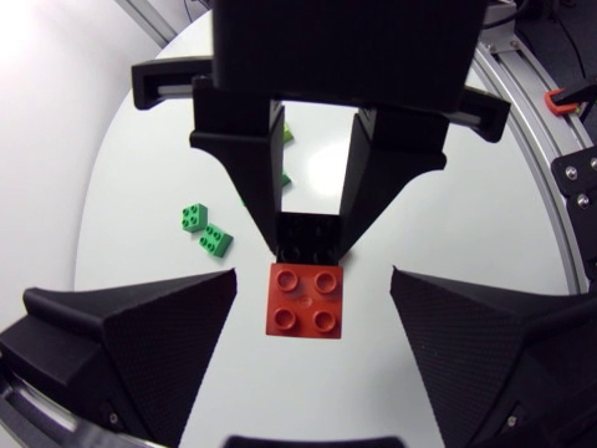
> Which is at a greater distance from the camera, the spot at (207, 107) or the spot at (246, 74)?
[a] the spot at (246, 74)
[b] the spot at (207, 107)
b
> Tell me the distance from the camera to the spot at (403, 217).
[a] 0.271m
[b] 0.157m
a
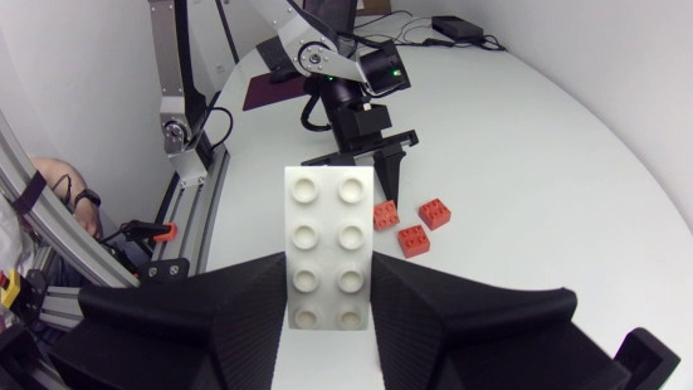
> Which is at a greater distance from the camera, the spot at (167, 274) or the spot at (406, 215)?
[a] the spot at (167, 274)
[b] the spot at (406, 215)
b
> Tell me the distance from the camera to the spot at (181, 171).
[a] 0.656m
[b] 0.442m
b
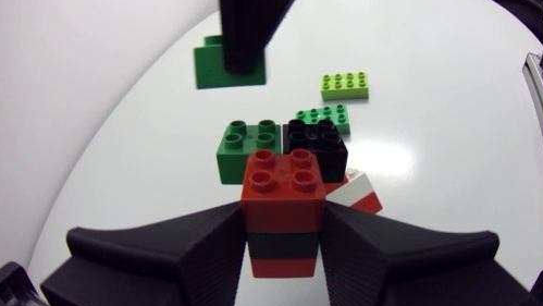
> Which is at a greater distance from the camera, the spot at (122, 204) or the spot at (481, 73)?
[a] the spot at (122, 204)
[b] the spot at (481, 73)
a
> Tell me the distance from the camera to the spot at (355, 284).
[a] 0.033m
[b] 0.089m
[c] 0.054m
c
